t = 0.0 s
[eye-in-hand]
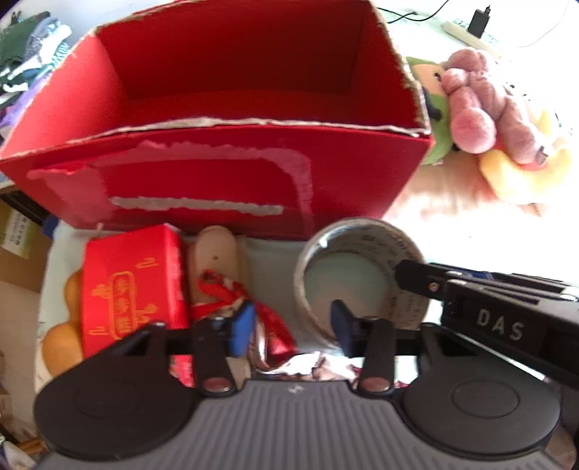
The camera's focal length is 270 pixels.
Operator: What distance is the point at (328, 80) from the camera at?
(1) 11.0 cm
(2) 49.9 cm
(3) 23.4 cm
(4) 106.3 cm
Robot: (3) 23.4 cm
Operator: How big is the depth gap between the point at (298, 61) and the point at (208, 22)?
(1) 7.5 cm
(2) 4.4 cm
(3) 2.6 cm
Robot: (2) 4.4 cm
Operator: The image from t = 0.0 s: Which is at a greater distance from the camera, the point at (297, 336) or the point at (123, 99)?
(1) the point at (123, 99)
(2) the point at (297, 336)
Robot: (1) the point at (123, 99)
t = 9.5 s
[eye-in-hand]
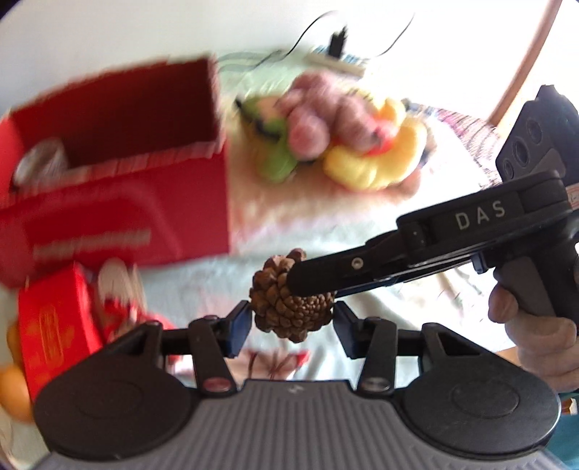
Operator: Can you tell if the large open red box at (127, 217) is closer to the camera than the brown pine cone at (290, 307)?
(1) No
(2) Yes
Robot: (1) No
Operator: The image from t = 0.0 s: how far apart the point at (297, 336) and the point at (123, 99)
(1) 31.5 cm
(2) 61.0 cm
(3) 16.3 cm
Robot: (1) 31.5 cm
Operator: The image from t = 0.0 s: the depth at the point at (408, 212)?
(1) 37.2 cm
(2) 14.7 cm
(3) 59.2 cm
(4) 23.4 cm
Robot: (4) 23.4 cm
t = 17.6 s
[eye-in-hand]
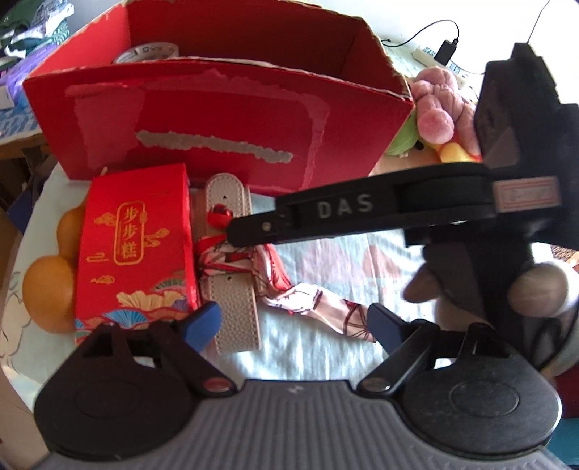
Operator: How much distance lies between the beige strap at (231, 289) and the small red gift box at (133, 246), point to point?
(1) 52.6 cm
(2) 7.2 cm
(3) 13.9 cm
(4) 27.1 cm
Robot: (2) 7.2 cm
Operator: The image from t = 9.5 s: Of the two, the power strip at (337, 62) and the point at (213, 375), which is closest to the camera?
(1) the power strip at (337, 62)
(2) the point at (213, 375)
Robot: (2) the point at (213, 375)
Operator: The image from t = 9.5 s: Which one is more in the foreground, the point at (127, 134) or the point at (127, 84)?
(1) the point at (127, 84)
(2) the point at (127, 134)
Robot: (1) the point at (127, 84)
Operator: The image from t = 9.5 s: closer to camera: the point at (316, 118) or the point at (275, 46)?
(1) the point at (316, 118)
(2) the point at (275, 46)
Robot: (1) the point at (316, 118)
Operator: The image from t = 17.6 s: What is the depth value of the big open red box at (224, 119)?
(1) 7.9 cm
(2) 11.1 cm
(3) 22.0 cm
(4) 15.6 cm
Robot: (4) 15.6 cm
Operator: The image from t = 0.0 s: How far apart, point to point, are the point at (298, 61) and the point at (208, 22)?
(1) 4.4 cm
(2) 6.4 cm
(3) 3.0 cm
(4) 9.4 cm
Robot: (4) 9.4 cm
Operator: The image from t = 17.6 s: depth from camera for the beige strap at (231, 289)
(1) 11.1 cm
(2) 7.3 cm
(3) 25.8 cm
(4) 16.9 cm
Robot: (4) 16.9 cm
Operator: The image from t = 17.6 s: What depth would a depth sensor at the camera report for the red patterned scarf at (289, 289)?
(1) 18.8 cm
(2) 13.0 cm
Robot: (1) 18.8 cm
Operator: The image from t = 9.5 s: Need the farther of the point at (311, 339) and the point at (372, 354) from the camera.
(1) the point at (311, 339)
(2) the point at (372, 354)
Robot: (1) the point at (311, 339)
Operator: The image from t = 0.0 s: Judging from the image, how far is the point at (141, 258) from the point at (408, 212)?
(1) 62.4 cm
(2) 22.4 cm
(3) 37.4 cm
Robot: (2) 22.4 cm
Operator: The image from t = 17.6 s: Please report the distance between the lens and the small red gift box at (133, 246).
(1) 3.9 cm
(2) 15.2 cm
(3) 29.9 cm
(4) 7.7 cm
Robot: (2) 15.2 cm
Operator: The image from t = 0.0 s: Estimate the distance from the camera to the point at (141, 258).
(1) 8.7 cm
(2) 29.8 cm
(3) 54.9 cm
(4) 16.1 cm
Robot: (4) 16.1 cm
